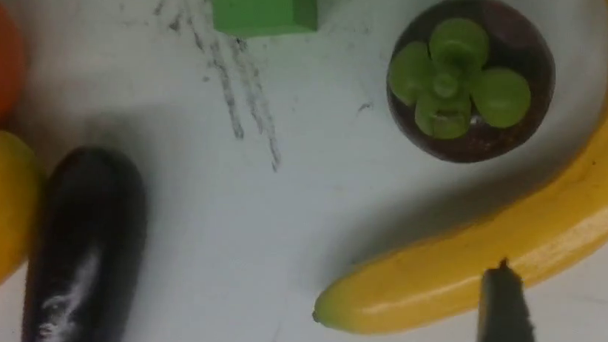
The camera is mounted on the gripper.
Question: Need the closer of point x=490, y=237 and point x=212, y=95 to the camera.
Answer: Point x=490, y=237

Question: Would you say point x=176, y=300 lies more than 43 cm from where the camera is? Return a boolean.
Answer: False

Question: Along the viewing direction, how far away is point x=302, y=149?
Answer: 30 cm

